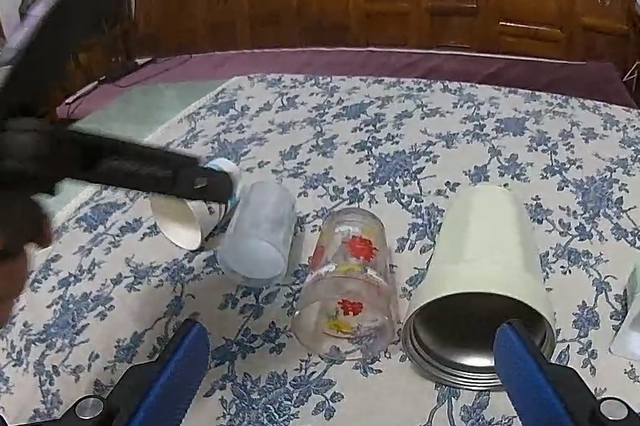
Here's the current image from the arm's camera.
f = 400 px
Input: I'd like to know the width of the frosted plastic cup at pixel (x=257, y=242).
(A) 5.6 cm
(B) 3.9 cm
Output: A
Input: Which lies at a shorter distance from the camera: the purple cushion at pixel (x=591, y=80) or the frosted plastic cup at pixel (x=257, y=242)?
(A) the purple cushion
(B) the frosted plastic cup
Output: B
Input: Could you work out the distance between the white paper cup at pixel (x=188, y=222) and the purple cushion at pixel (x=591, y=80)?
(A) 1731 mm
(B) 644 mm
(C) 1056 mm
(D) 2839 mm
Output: C
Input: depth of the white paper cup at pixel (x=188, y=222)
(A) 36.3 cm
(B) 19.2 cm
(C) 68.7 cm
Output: A
